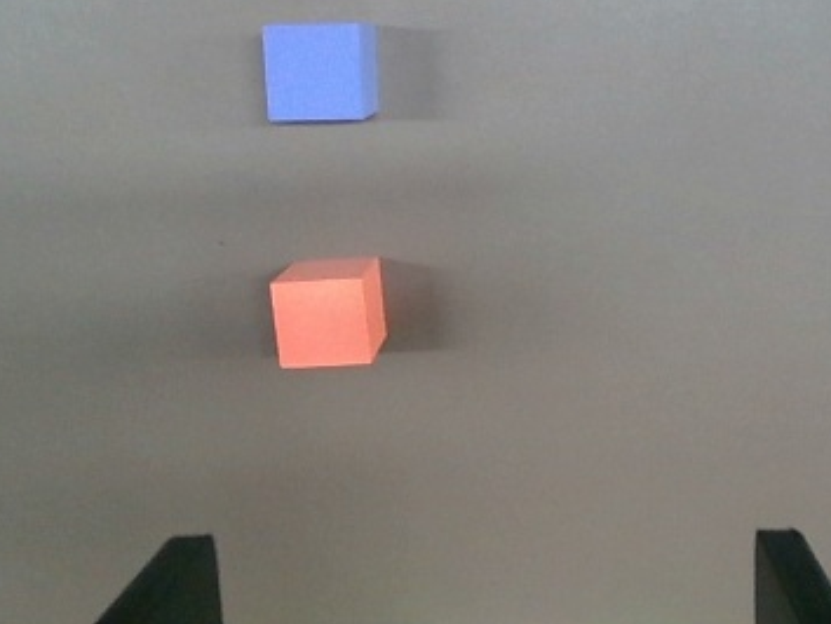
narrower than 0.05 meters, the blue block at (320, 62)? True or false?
false
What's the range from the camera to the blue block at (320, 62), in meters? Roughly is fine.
About 0.57 meters from the camera.
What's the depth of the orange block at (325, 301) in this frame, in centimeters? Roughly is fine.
Approximately 60 centimeters.
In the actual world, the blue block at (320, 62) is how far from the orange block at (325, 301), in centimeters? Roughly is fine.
Around 16 centimeters.
